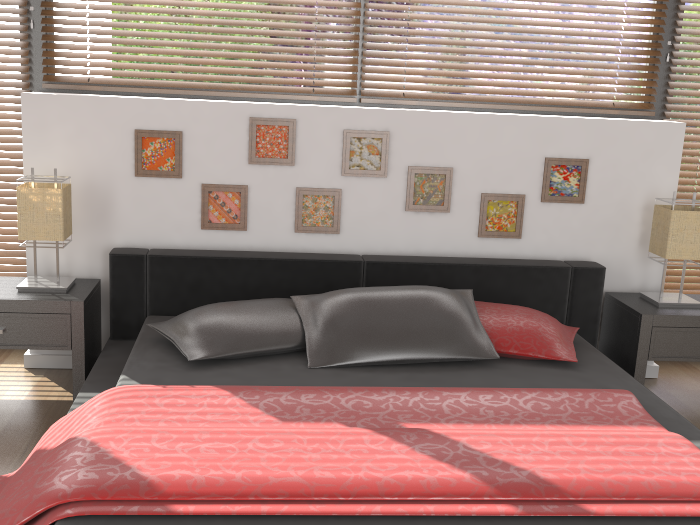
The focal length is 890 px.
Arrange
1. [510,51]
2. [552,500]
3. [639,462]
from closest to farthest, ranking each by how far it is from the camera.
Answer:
1. [552,500]
2. [639,462]
3. [510,51]

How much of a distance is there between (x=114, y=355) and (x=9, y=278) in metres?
0.62

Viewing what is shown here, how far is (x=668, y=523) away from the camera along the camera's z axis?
7.00 ft

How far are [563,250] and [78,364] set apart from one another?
2.19 metres

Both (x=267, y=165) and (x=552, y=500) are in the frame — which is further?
(x=267, y=165)

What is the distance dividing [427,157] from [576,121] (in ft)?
2.24

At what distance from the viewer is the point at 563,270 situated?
391cm

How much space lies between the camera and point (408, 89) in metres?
4.13

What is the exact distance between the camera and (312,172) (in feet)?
12.8

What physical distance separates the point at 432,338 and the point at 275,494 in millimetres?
1278

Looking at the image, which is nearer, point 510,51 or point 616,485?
point 616,485

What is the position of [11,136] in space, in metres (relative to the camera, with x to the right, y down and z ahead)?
(-1.55, -0.58, 4.05)

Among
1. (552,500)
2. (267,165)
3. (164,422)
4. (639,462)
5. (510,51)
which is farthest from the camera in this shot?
(510,51)

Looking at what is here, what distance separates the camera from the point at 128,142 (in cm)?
378

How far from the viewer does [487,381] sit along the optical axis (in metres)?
3.11

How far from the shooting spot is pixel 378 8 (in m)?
4.04

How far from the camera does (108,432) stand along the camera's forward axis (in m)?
2.36

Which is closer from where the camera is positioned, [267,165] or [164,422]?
[164,422]

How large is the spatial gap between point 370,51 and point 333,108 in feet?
1.41

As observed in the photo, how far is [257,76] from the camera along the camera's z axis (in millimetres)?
4117

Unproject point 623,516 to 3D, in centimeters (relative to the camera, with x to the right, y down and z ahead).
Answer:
(67, 62, 215)

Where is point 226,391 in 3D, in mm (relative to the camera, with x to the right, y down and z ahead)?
(-388, 405, 2764)

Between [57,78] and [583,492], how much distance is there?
2.94 meters
